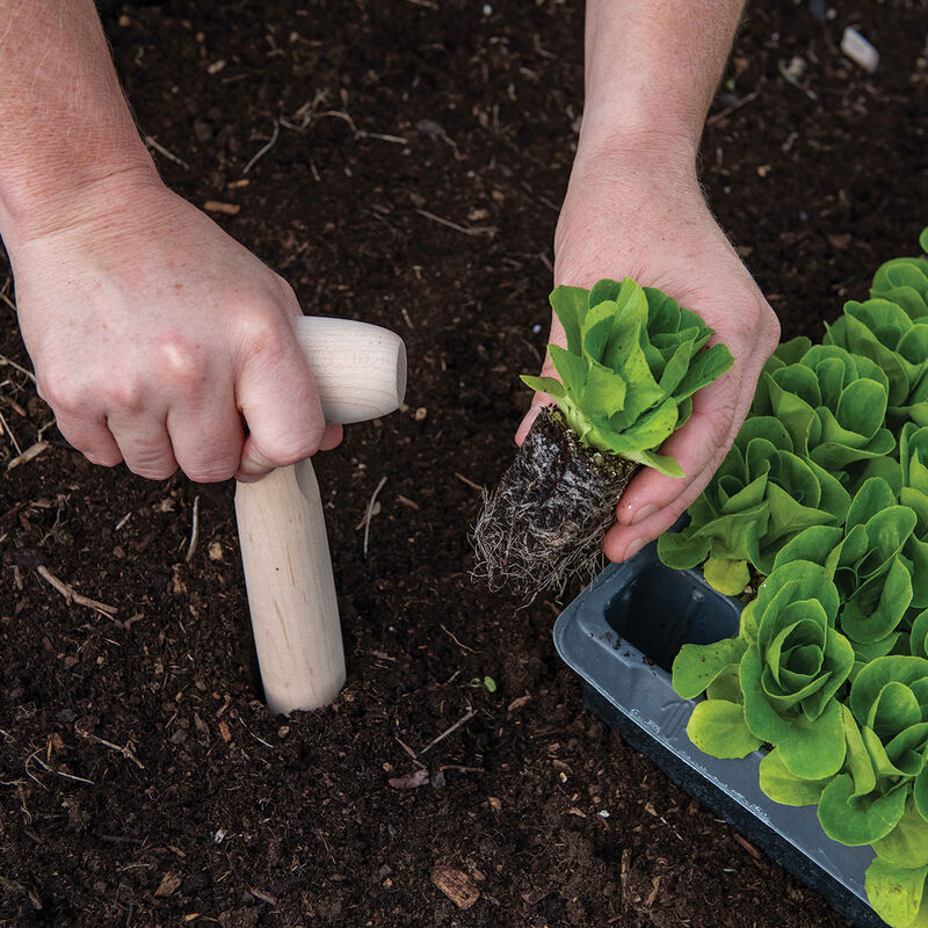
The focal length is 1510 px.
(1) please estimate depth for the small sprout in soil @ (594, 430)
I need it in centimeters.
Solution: Maybe 48.6 centimeters.
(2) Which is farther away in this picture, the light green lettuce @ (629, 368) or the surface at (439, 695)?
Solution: the surface at (439, 695)
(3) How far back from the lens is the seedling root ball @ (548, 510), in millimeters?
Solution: 516 millimeters, roughly.
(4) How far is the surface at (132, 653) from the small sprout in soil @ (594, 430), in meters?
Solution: 0.207 meters
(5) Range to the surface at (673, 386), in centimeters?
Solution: 46.1 centimeters.
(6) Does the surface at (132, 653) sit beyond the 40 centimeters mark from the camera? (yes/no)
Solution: Yes
